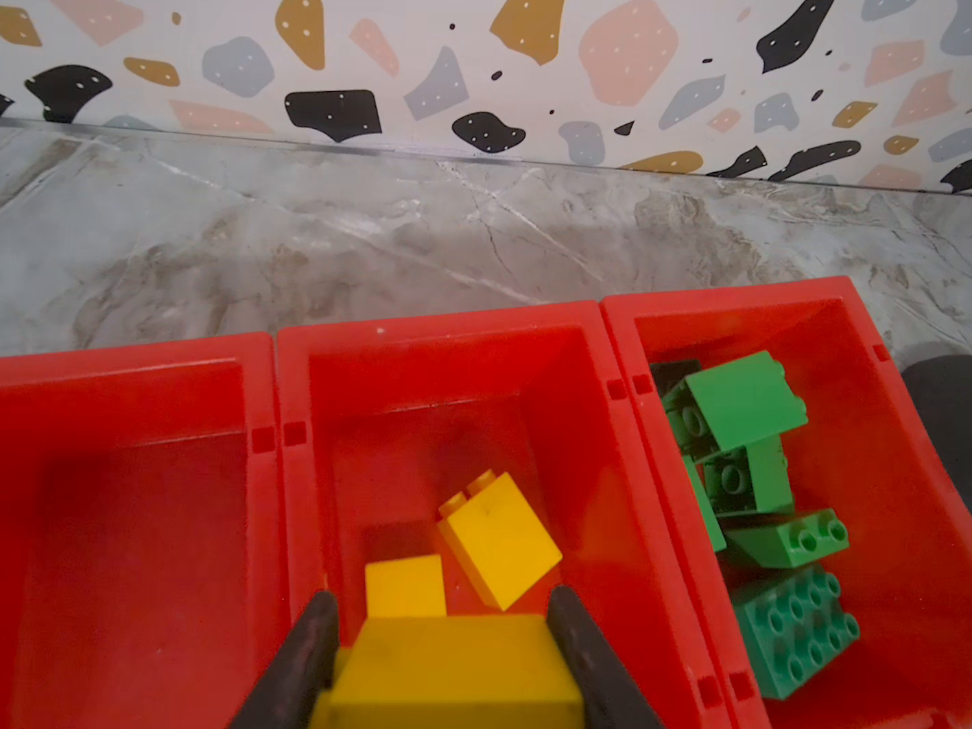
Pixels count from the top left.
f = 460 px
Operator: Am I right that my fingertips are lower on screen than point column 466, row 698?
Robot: no
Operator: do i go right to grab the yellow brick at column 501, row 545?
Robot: yes
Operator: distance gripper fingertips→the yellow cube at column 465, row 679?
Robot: 2.3cm
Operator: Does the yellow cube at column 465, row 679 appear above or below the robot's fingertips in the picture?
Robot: below
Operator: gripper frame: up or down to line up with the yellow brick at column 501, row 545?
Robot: down
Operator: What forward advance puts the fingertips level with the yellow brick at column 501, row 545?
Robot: 7.2cm
